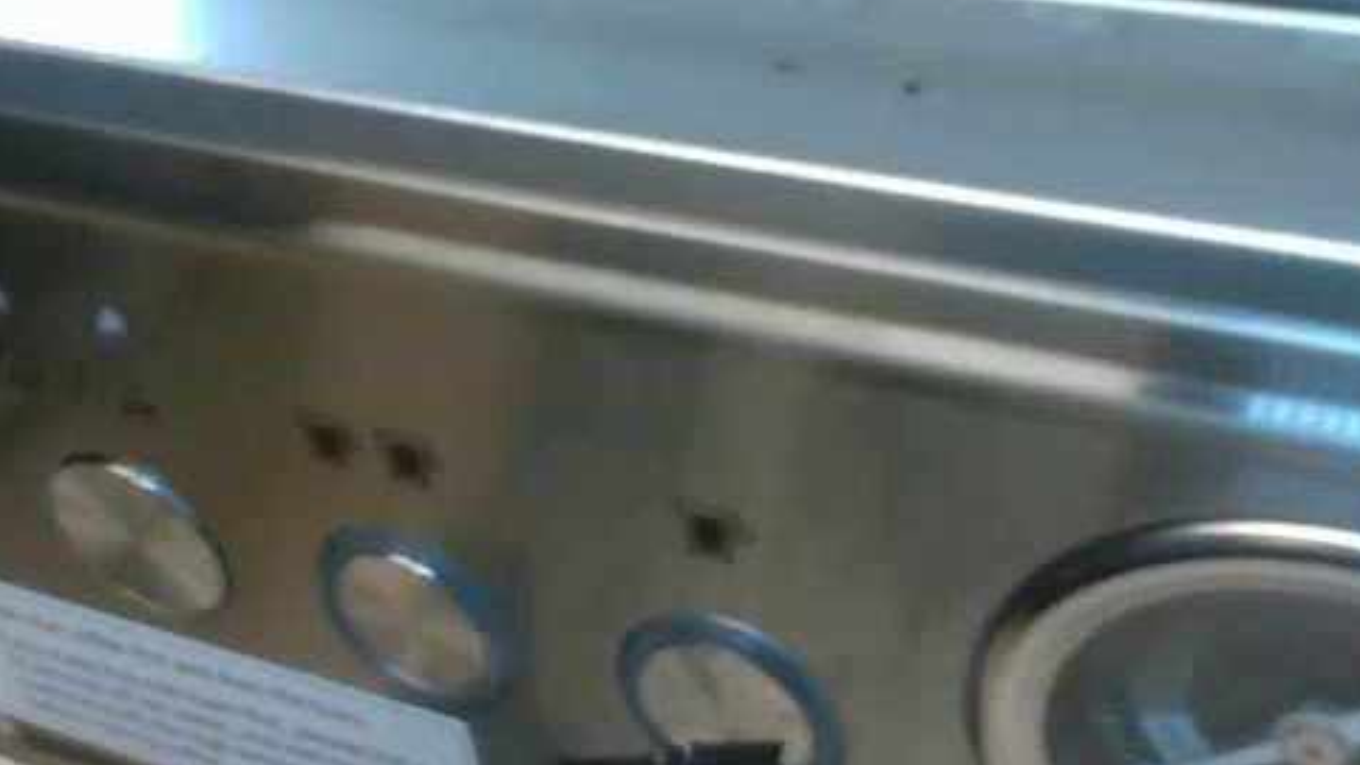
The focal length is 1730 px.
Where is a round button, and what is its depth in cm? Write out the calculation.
Position in the image: (126, 519)
Edge pixels: (67, 462), (213, 608)
Size in the image = √((213 - 67)² + (608 - 462)²) = 206 px
True size ≈ 1.9 cm
Depth = focal length × true size / size in the image = 1730 × 1.9 / 206 = 16.0 cm
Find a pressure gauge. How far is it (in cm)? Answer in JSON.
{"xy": [1259, 732], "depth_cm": 12.2}
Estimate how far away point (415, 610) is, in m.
0.154
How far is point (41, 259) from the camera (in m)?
0.146
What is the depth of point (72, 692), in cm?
19.0
